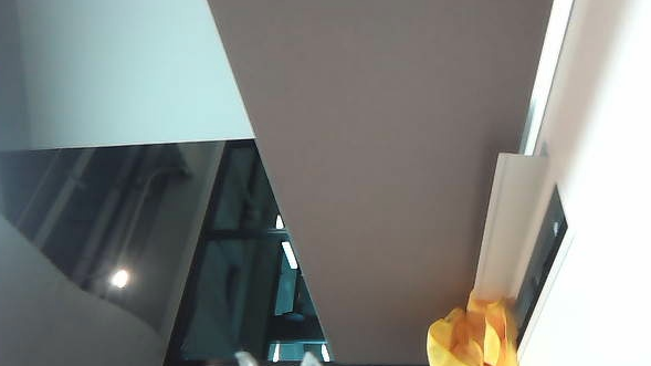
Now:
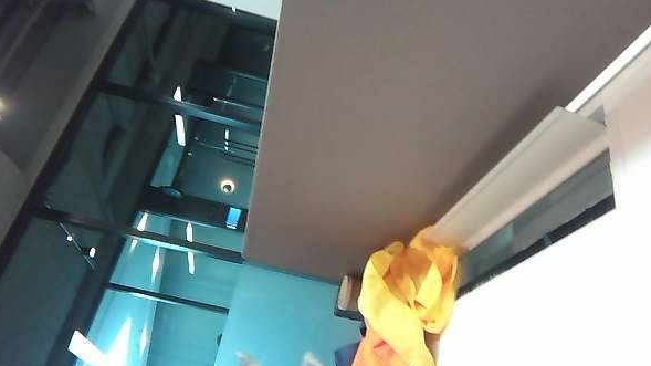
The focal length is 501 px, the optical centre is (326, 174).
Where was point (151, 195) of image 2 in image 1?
[278, 324]
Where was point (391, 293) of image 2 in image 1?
[459, 361]
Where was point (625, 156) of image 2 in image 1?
[564, 182]
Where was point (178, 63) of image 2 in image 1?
[272, 195]
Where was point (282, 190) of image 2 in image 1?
[333, 287]
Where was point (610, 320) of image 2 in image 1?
[591, 329]
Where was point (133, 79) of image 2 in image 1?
[237, 220]
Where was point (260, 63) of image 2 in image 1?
hidden
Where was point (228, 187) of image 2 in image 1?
hidden
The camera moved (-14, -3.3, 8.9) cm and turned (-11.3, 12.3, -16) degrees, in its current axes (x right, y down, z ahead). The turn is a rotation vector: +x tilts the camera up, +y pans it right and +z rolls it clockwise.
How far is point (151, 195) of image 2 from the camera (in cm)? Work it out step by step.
Same point in image 1: (278, 324)
Lens distortion: small
Without the rotation = (278, 324) rotated by (11.3, -12.3, 16) degrees = (143, 193)
Disparity in x = 143 - 151 = -8 px, too small to triangulate
Estimated depth: about 568.2 cm
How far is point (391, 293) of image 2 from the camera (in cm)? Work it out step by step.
Same point in image 1: (459, 361)
Lens distortion: small
Without the rotation = (459, 361) rotated by (11.3, -12.3, 16) degrees = (307, 265)
Disparity in x = 307 - 391 = -84 px
Pixels from centre = 307 - 326 = -19 px
Depth = (focal length * move right - pixels from centre * move ahead) / disparity = (501 * (-14) - (-19) * 8.9) / (-84) = (-7014 - (-169.1)) / (-84) = -6844.9 / (-84) = 81.5 cm
